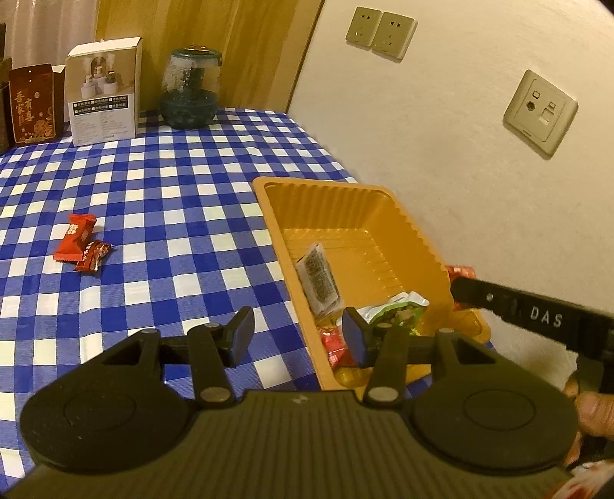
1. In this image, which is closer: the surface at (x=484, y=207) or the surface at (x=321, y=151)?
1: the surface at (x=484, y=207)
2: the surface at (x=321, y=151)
1
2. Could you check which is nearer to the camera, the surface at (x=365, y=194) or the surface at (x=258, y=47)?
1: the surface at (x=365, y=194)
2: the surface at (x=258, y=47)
1
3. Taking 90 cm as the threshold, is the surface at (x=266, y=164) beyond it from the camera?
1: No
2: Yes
1
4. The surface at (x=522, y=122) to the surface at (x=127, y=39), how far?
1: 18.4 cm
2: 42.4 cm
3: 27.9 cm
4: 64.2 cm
4
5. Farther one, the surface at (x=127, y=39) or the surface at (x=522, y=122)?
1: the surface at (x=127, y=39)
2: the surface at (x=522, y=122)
1
